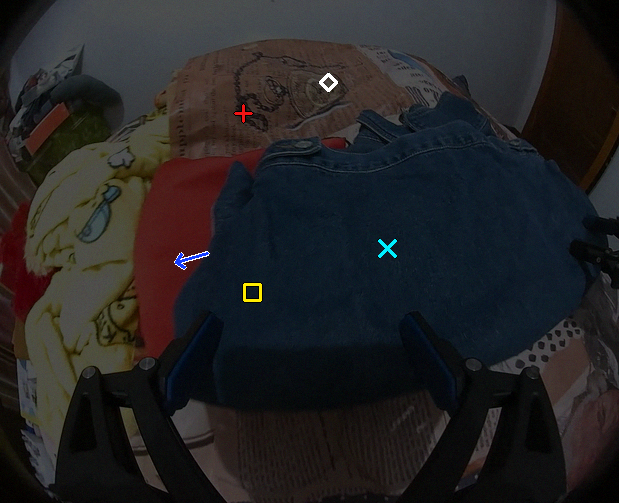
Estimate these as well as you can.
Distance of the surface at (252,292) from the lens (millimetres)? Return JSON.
{"estimate_mm": 133}
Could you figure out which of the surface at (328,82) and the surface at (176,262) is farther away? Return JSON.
{"estimate": "surface at (328,82)"}
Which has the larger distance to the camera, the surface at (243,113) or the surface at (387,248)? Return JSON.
{"estimate": "surface at (243,113)"}
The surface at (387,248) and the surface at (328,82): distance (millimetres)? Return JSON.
{"estimate_mm": 391}
